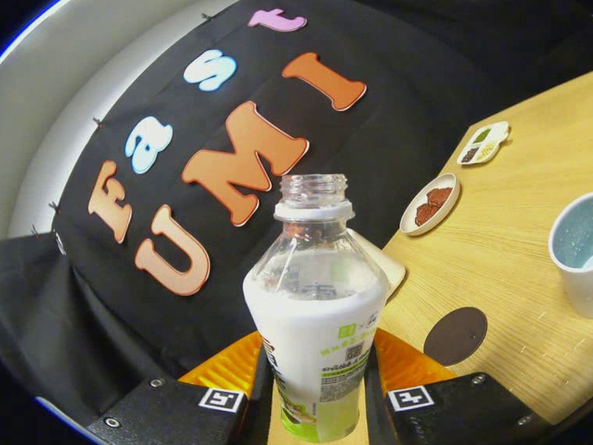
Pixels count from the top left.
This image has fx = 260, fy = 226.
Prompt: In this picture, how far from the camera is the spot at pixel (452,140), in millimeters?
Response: ~730 millimeters

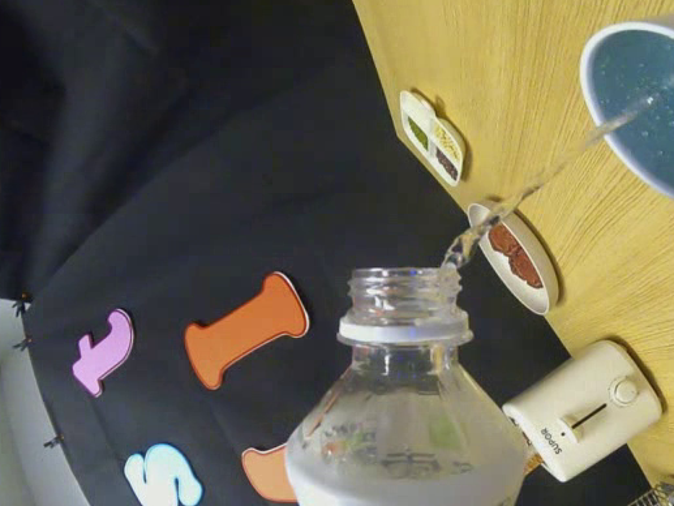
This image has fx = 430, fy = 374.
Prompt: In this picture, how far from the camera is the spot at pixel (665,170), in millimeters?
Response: ~120 millimeters

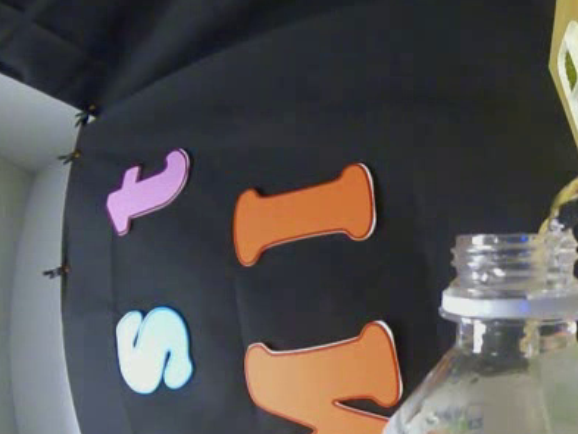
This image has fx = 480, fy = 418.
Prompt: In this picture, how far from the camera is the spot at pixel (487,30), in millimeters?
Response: ~917 millimeters

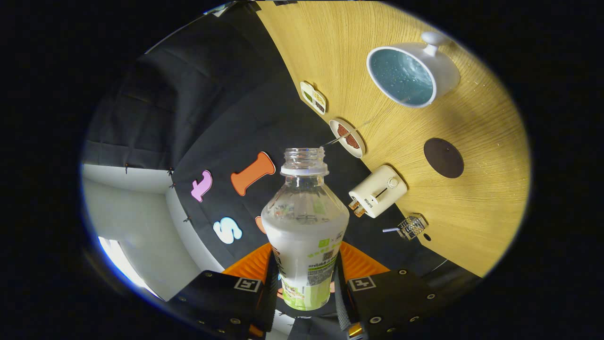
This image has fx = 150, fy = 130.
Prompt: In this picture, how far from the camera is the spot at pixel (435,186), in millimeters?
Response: ~289 millimeters

